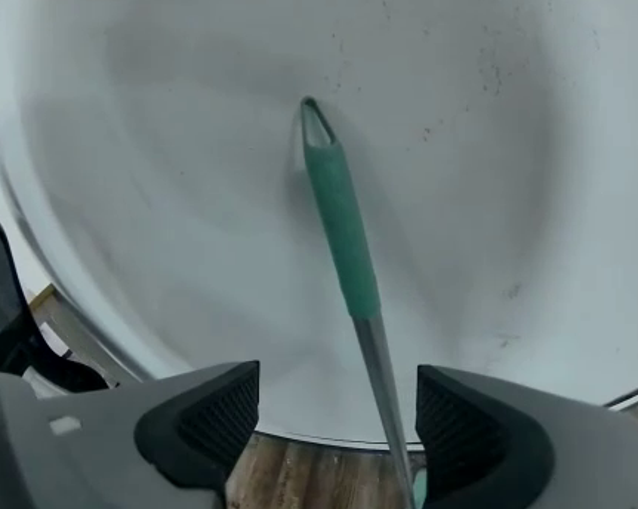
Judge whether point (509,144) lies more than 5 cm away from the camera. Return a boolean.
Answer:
true
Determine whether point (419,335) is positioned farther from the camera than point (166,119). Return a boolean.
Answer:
true
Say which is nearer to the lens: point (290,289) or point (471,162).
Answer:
In this photo, of point (290,289) and point (471,162), the one closer to the camera is point (471,162).
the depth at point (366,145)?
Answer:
Point (366,145) sits 10.9 cm from the camera.
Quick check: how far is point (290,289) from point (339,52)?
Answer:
Taking depth into account, point (290,289) and point (339,52) are 15.9 cm apart.
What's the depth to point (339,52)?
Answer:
The estimated depth of point (339,52) from the camera is 8.6 cm.
